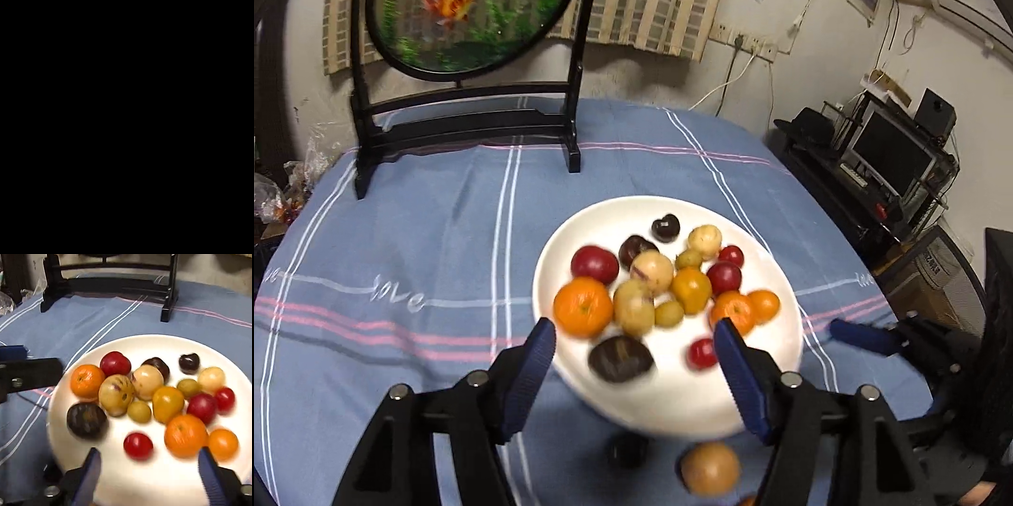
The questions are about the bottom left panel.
How far does the camera sit from the small red fruit at 138,445 in centimetres?
18.5 cm
Can you tell me which is farther away, point 209,483 or point 137,340?
point 137,340
How long would a straight line from the small red fruit at 138,445 to point 10,272 be in centimetres?
168.6 cm
which is nearer, point 10,272 or point 210,428
point 210,428
what is distance of point 119,334 to the camera
Give it in centimetres.
38.6 cm
Looking at this photo, what's the depth of point 230,339 in centimetres?
33.9 cm
